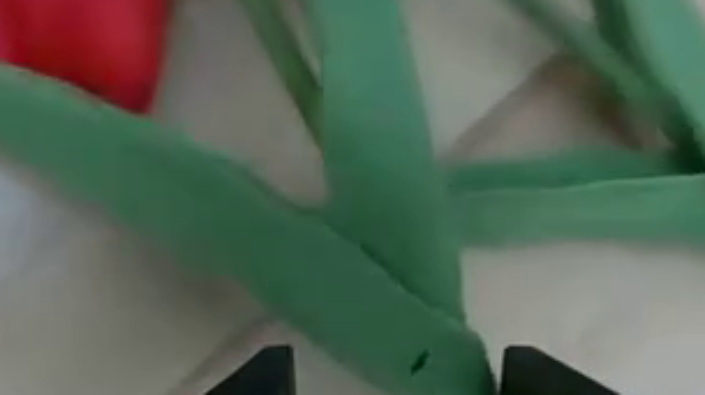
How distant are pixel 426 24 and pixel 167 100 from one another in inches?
1.78

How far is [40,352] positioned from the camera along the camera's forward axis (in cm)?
10.7

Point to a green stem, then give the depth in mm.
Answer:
(451, 375), 105 mm

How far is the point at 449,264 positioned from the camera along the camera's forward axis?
106 mm

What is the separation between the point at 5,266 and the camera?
0.106m

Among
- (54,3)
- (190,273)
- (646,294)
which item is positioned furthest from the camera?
(646,294)

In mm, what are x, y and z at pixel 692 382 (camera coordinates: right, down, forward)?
(67, 37, 147)

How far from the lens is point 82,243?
4.30 inches

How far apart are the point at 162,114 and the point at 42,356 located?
0.040m

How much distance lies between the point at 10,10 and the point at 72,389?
54mm

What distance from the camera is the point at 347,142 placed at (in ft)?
0.323

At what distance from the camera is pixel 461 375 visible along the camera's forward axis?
0.106m

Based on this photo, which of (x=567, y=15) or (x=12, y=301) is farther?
(x=567, y=15)

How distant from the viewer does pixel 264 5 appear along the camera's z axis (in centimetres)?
10.9

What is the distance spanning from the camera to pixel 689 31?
13.4cm

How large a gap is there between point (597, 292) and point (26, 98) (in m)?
0.103

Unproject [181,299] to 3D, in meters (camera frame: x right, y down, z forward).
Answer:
(-0.026, 0.016, 0.114)

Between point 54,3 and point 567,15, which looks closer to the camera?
point 54,3
